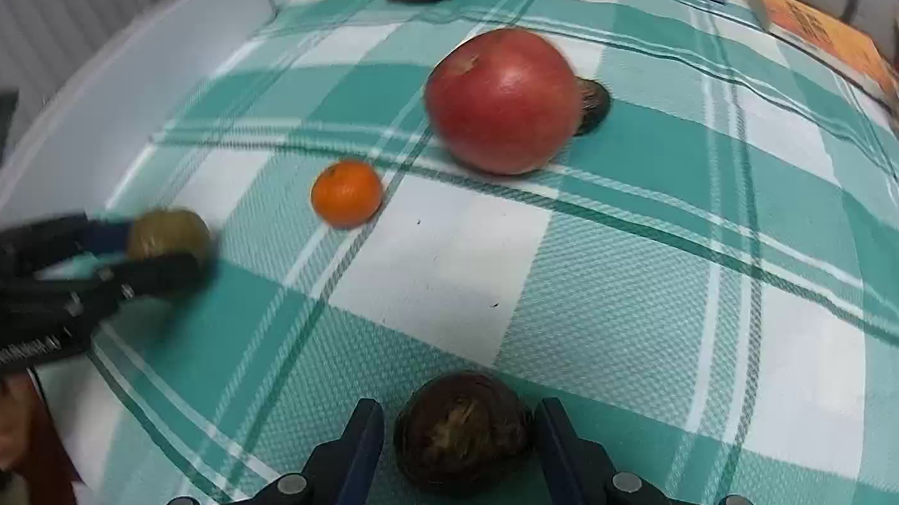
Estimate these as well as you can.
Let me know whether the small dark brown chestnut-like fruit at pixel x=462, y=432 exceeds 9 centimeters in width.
no
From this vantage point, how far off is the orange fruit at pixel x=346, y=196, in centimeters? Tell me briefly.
The orange fruit at pixel x=346, y=196 sits 15.9 centimeters from the camera.
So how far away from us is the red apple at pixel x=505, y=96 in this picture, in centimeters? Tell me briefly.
The estimated depth of the red apple at pixel x=505, y=96 from the camera is 12.9 centimeters.
